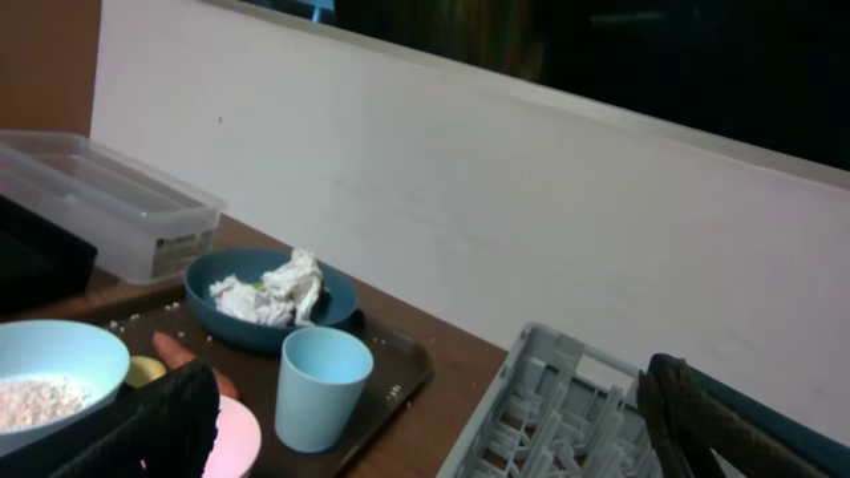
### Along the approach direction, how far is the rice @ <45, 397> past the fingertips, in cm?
Around 16.5 centimeters.

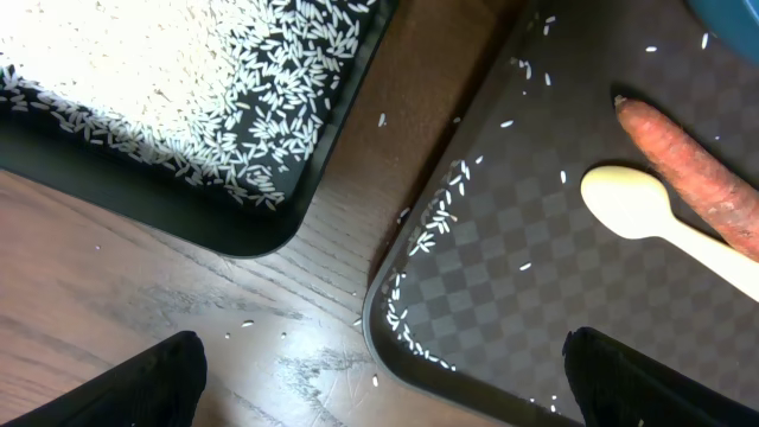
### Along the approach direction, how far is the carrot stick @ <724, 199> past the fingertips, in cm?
Around 9.9 centimeters.

